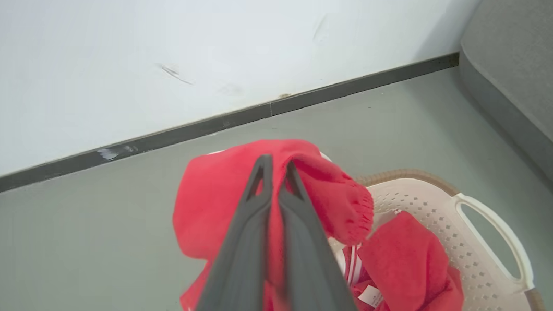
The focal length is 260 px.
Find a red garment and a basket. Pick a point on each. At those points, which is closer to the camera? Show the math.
Red garment: at (403, 255), depth ~ 30.2 cm
Basket: at (502, 297), depth ~ 26.3 cm
Comparison: 26.3 < 30.2
Closer: basket
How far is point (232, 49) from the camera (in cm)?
42.8
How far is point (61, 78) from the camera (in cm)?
37.8
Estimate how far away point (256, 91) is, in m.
0.525
